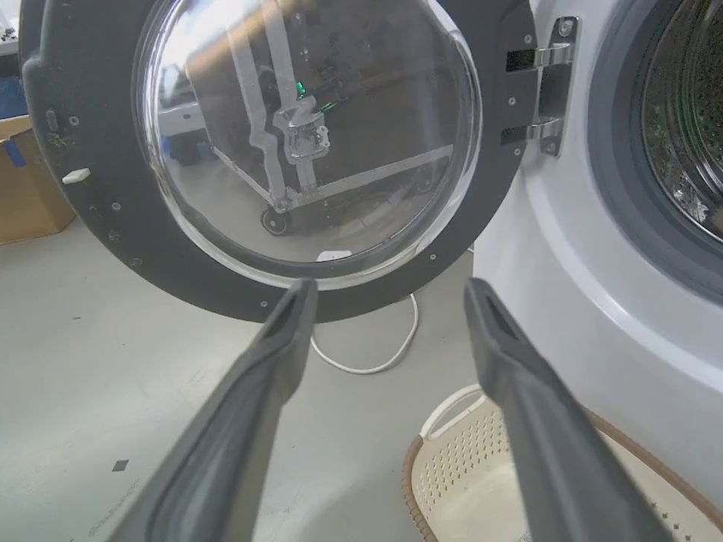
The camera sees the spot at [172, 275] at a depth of 38.4 cm.
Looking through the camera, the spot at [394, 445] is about 58.6 cm away.
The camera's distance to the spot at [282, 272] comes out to 39.6 cm.
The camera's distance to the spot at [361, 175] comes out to 36.3 cm.
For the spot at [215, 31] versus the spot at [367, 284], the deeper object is the spot at [367, 284].
